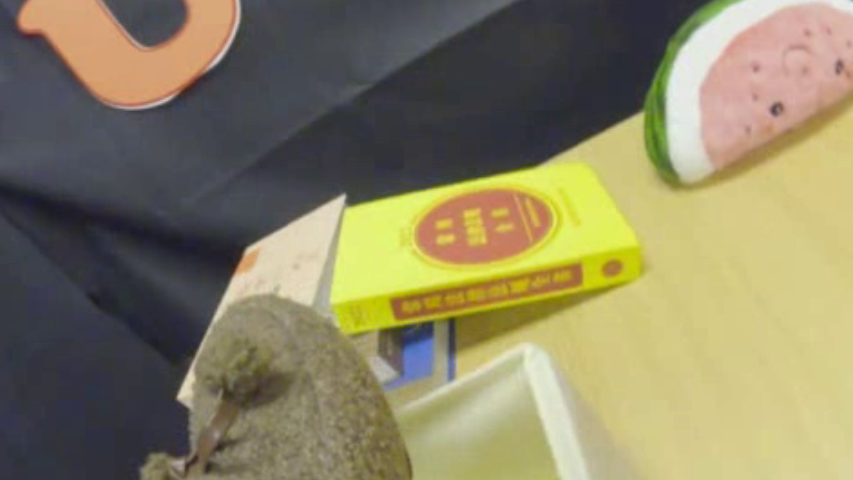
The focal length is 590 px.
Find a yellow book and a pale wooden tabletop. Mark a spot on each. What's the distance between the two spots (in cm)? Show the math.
Yellow book: pixel (484, 245), depth ~ 50.4 cm
Pale wooden tabletop: pixel (844, 384), depth ~ 27.8 cm
Difference in the image plane ~ 23.3 cm
Depth difference = 50.4 - 27.8 = 22.6 cm
Total distance = sqrt(difference in the image plane**2 + depth difference**2) = sqrt(23.3**2 + 22.6**2) = 32.5 cm
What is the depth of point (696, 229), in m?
0.49
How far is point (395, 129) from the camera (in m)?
0.82
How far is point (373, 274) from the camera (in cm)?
50.8
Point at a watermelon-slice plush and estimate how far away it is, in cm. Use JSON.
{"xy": [765, 76], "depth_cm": 44.1}
